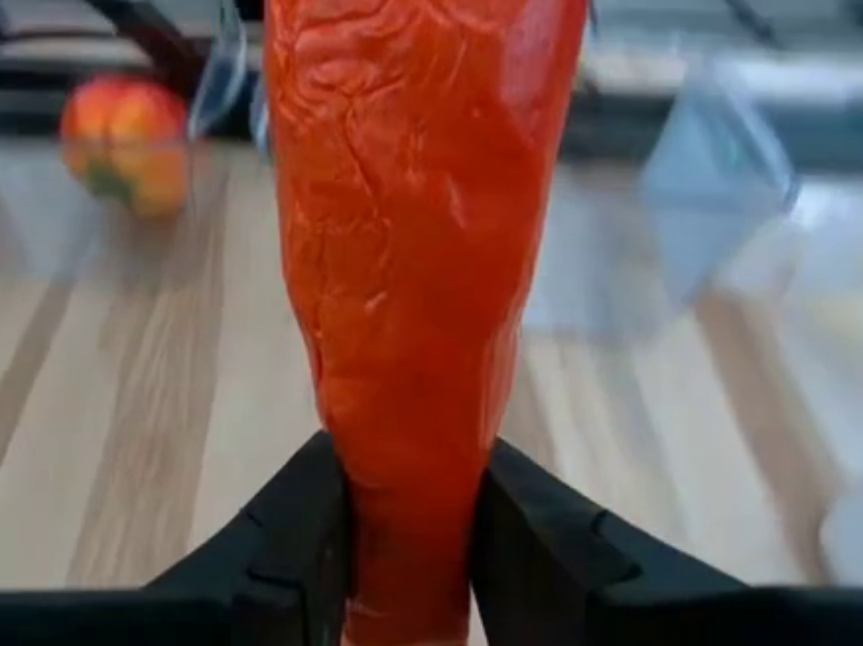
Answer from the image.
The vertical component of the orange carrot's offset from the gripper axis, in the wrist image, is 6 centimetres up.
